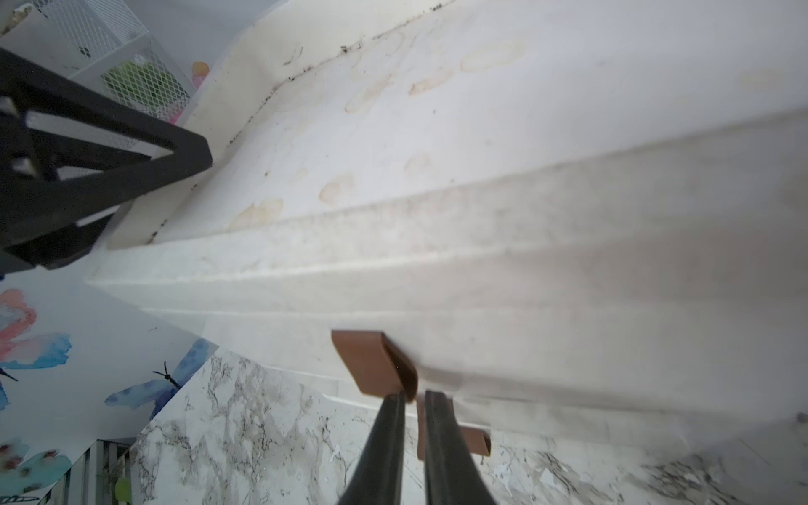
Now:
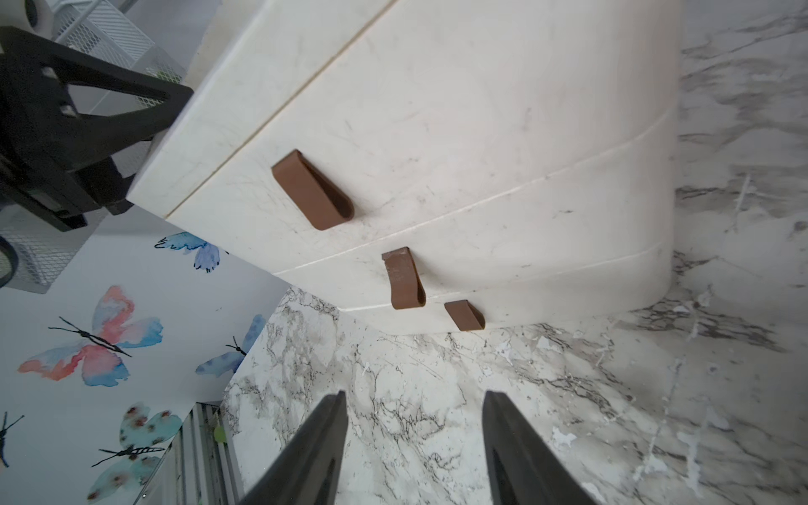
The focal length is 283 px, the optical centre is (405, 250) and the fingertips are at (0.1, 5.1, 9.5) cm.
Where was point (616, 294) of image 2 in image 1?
[633, 447]
